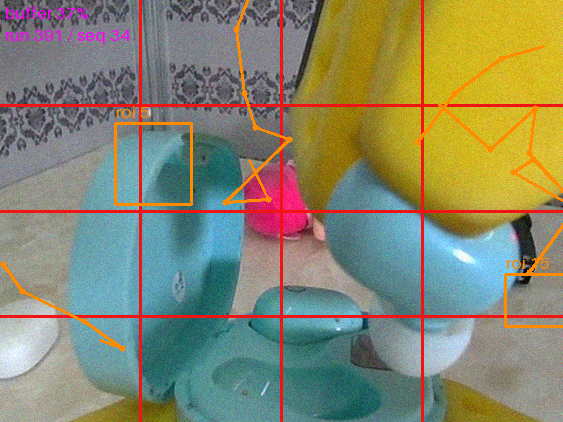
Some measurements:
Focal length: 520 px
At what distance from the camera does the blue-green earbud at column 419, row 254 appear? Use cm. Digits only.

4.8

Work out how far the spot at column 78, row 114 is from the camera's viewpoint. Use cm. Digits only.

71.0

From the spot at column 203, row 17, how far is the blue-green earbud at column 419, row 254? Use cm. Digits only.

78.7

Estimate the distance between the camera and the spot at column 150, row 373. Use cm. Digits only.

7.5

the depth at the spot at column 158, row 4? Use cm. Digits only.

77.7

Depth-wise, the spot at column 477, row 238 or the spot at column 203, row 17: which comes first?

spot at column 477, row 238

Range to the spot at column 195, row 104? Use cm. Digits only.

82.9

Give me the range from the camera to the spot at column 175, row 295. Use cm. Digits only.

9.2

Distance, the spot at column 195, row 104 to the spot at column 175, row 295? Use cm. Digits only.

76.8

